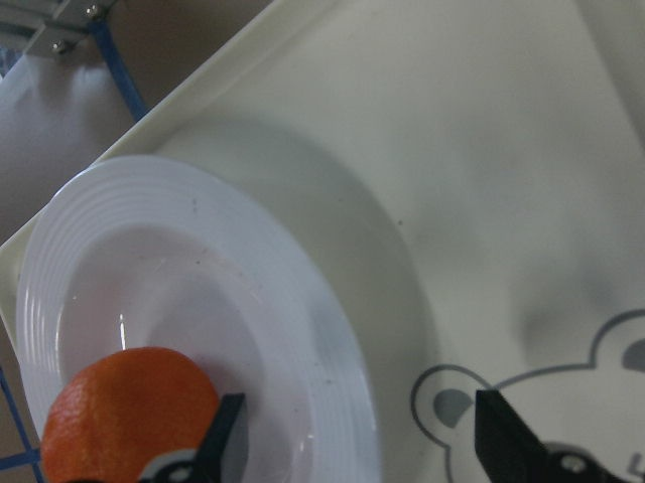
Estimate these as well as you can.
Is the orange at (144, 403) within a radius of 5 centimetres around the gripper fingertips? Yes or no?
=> no
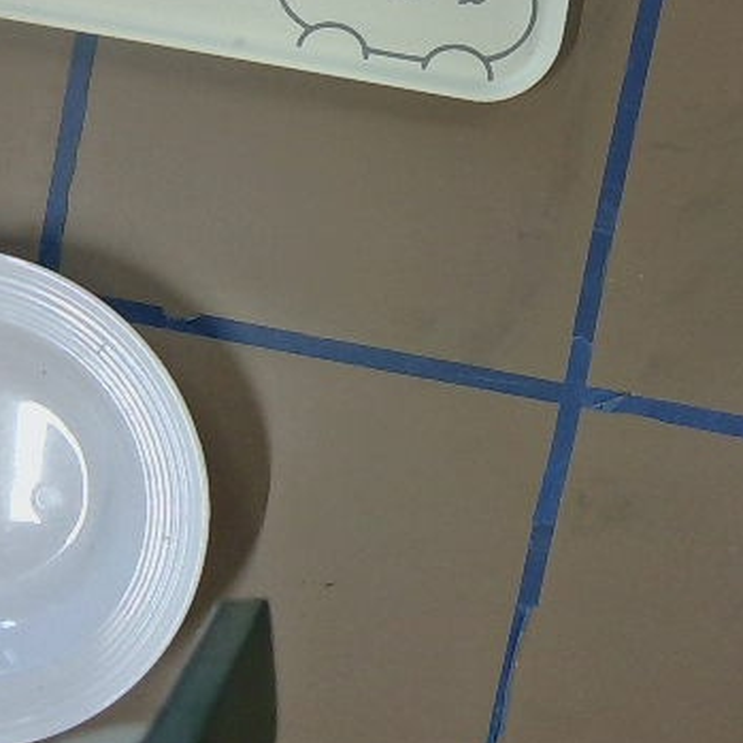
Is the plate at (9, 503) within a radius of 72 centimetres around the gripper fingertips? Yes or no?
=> yes
